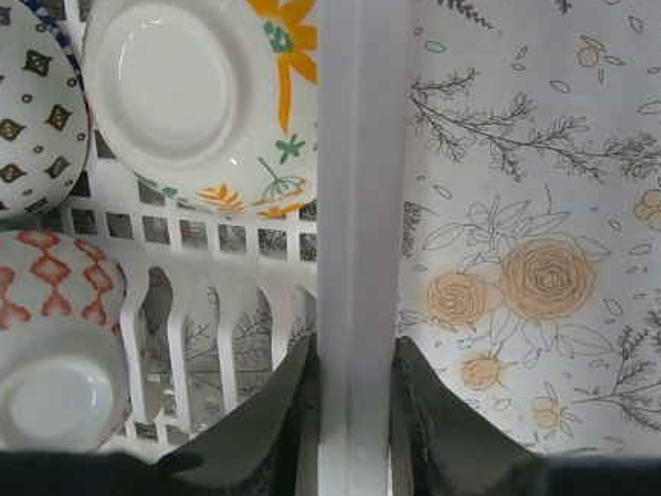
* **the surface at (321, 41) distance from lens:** 10.9 cm
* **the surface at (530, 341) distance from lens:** 27.1 cm
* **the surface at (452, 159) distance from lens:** 25.5 cm
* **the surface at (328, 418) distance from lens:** 13.5 cm
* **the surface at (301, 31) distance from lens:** 20.9 cm
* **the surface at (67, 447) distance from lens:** 24.9 cm
